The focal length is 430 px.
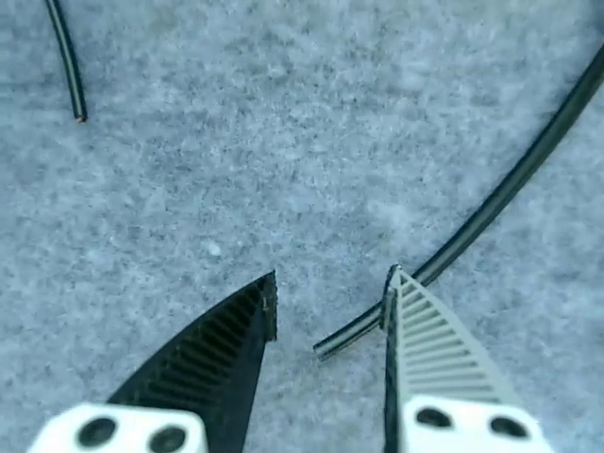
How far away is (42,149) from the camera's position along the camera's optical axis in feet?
0.422

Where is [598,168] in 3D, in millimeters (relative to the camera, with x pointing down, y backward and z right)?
(-16, -117, 81)

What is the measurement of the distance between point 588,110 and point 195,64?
0.108 meters

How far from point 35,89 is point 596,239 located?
16.7 centimetres

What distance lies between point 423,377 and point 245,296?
0.163 feet

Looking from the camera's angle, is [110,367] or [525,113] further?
[110,367]

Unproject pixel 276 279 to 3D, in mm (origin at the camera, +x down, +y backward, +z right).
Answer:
(16, -130, -8)

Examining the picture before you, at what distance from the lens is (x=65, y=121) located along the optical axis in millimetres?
126

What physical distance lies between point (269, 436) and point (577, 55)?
144 millimetres

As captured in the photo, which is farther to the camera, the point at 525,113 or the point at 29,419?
the point at 29,419

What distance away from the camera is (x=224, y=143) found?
12.4 centimetres

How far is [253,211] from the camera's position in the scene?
0.415ft

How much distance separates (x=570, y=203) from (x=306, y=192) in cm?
7.4

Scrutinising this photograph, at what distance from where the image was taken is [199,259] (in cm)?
13.1

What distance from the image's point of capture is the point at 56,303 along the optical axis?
0.453 ft

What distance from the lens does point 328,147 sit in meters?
0.121

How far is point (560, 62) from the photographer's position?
113 millimetres

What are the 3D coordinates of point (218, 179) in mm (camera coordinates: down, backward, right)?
(-14, -126, -25)

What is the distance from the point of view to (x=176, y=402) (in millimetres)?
82

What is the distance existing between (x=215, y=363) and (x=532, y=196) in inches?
3.75

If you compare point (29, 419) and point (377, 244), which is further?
point (29, 419)
